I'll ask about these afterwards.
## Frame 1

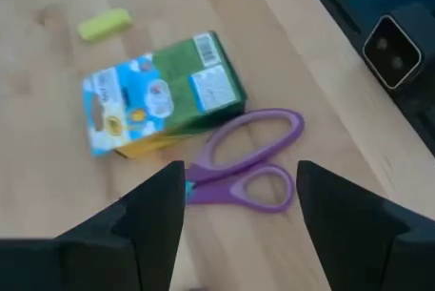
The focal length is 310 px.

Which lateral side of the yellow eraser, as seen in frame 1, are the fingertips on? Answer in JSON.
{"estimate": "right"}
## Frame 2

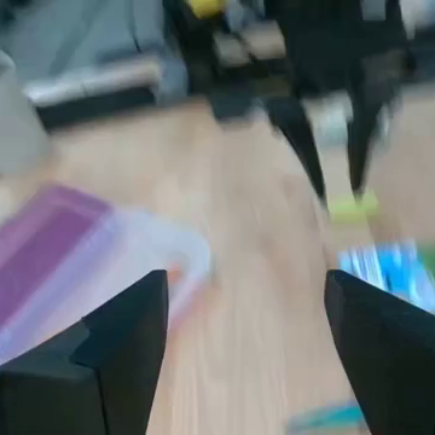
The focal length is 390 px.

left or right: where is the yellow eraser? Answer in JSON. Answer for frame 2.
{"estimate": "right"}
